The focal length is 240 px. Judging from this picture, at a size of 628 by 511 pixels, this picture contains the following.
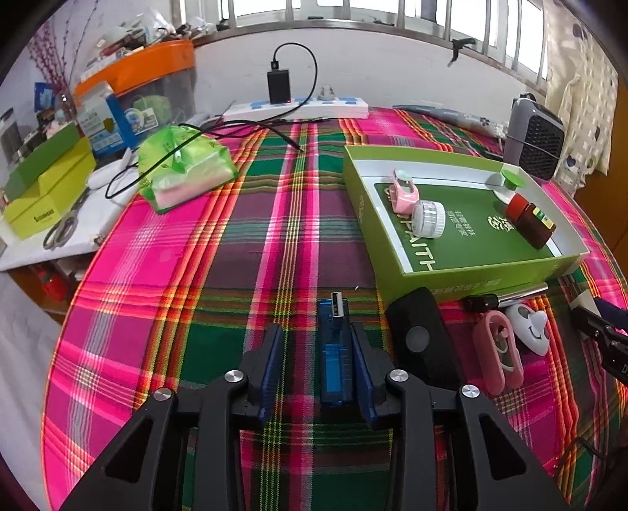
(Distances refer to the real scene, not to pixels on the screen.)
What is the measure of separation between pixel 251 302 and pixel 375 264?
3.11 inches

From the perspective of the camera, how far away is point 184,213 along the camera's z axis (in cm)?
20.0

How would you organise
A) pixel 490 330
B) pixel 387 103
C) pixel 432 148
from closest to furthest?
pixel 490 330
pixel 432 148
pixel 387 103

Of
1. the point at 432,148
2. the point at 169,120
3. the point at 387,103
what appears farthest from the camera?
the point at 387,103

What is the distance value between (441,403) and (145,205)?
0.30m

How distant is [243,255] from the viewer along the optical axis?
0.16m

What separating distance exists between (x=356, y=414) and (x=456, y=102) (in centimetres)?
76.8

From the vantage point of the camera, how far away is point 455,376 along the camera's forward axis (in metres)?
0.09

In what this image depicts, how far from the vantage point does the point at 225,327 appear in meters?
0.13

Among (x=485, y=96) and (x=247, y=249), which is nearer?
(x=247, y=249)

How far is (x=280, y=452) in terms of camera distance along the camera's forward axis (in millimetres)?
89

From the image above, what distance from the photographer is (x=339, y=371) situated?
95 mm

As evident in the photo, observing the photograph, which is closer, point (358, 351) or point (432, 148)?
point (358, 351)

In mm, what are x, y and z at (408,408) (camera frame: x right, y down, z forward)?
(29, 42, 60)

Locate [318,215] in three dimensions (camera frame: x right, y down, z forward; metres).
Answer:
(0.004, -0.041, 0.188)

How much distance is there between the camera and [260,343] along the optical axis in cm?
12.5

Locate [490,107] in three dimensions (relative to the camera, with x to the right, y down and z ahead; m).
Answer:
(0.544, -0.490, 0.468)

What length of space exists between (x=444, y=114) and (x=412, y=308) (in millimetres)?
489

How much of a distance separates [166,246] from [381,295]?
0.551ft

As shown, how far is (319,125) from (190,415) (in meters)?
0.38

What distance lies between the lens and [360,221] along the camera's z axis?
172 mm

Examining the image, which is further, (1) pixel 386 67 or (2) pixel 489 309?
(1) pixel 386 67

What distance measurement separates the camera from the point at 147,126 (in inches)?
14.22
